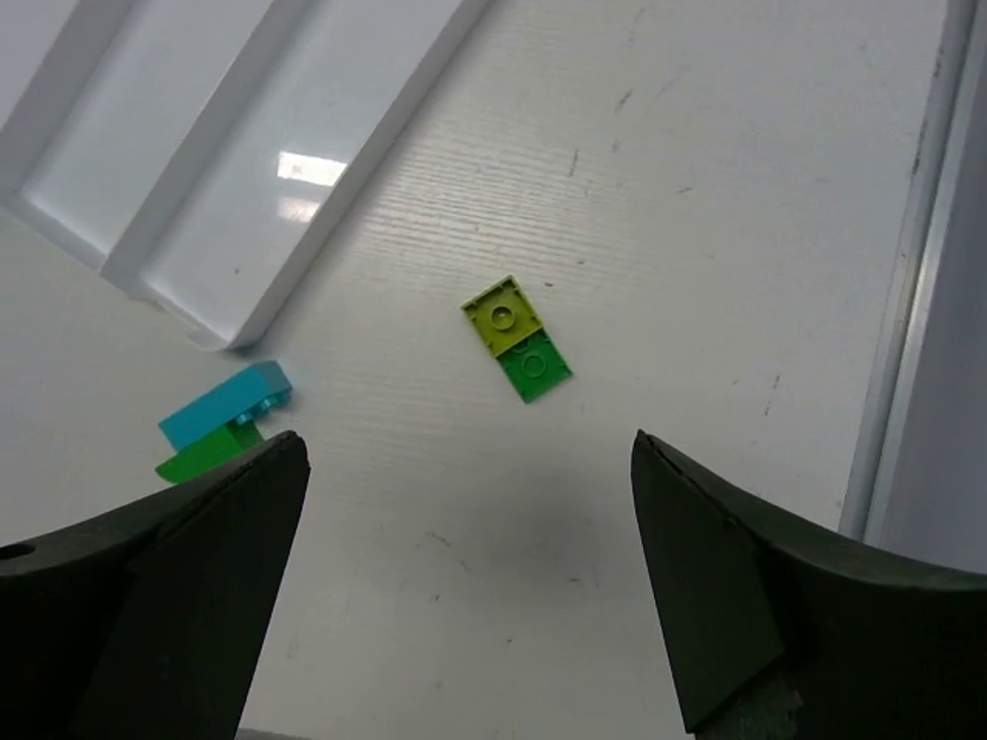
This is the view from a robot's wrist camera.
Q: To get to the cyan lego at (258, 389) in this view, which way must the green brick at (532, 363) slide, left or right?
A: left
Q: Based on the image, is the green brick at (532, 363) more than 7 cm across? Reply YES or NO.
A: NO
Q: Measured against the green lego at (501, 315), does the cyan lego at (258, 389) sit left or right in the frame?
A: left
Q: Please say whether the cyan lego at (258, 389) is too wide for gripper fingers that open to 0.9 cm. Reply YES or NO.
A: YES
Q: Is the green lego at (501, 315) narrow enough for the robot's fingers, which open to 5 cm? Reply YES or NO.
A: YES
